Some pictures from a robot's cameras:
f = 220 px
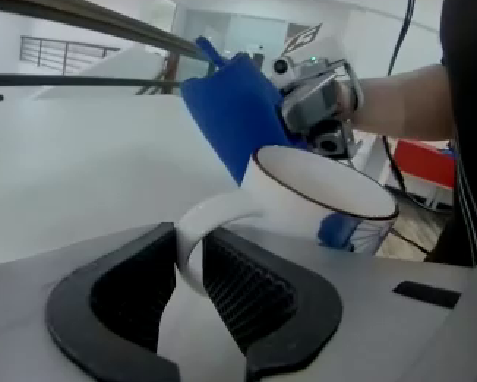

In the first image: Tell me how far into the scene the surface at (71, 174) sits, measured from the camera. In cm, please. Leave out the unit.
19.1
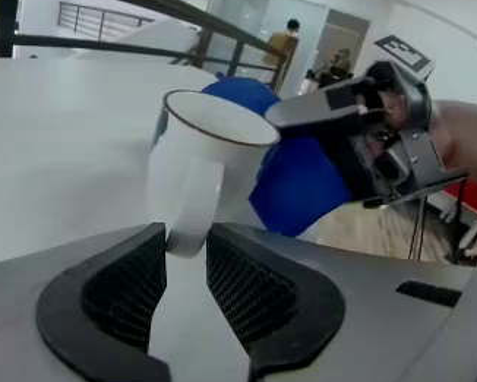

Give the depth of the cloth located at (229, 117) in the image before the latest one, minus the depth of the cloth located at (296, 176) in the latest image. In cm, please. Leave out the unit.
-4.3
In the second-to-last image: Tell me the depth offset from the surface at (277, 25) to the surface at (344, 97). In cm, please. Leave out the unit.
-348.3
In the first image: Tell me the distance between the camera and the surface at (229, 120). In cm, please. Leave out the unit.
13.4
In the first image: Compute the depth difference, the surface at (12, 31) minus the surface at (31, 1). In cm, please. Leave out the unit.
220.5
